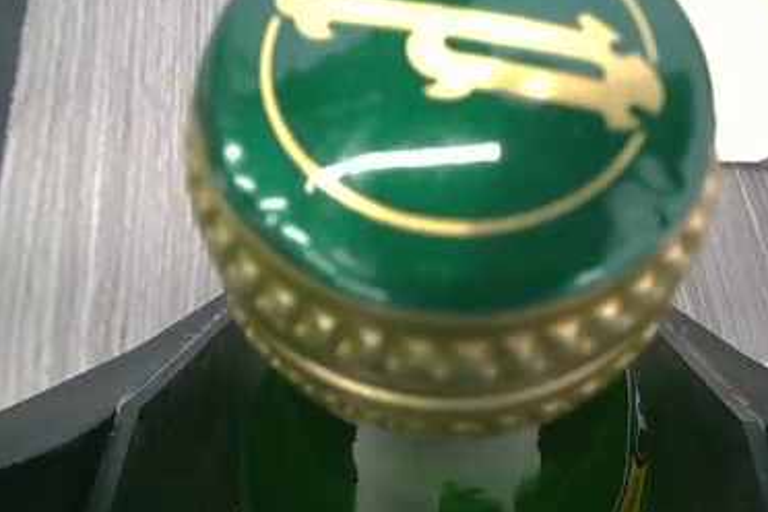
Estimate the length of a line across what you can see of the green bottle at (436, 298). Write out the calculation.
Actual span ≈ 4.1 cm
Edge pixels: (230, 298), (669, 298)
Span in the image = 669 − 230 = 439 px
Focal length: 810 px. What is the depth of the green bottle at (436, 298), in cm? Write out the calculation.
Depth = focal length × actual span / span in the image = 810 × 4.1 / 439 = 7.6 cm
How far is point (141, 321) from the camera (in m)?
0.240
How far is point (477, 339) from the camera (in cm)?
6.8
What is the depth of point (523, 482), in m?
0.107
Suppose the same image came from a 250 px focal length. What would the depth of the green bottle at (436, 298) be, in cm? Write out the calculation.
Depth = focal length × actual span / span in the image = 250 × 4.1 / 439 = 2.3 cm
